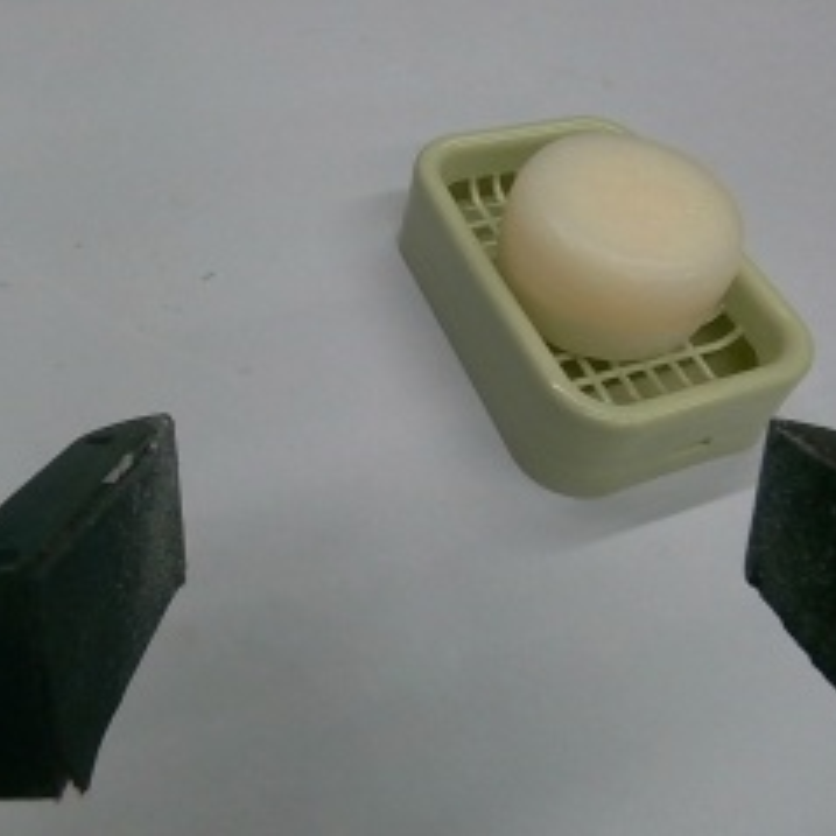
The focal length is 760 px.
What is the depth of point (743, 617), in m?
0.196
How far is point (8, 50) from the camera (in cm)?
30.0
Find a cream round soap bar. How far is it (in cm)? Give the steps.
Location: (620, 229)
Edge pixels: (506, 225), (735, 271)
Span in pixels = √((735 - 506)² + (271 - 225)²) = 234 px
True span ≈ 6.3 cm
Distance = focal length × true span / span in pixels = 760 × 6.3 / 234 = 20.5 cm
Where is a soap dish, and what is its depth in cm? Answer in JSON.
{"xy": [606, 424], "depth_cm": 18.8}
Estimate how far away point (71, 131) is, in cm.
27.7
